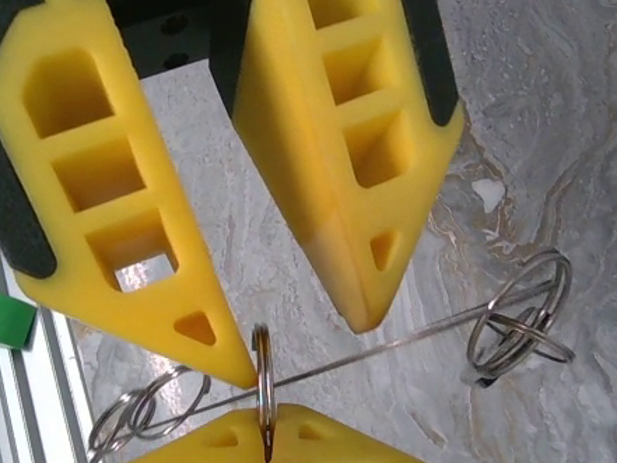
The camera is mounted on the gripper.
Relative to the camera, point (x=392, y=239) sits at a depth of 9 cm.
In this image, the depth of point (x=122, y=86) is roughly 7 cm.
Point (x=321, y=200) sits 9 cm from the camera.
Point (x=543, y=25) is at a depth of 38 cm.
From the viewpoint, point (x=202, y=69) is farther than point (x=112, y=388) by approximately 5 cm.
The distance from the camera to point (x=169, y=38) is 12 cm.
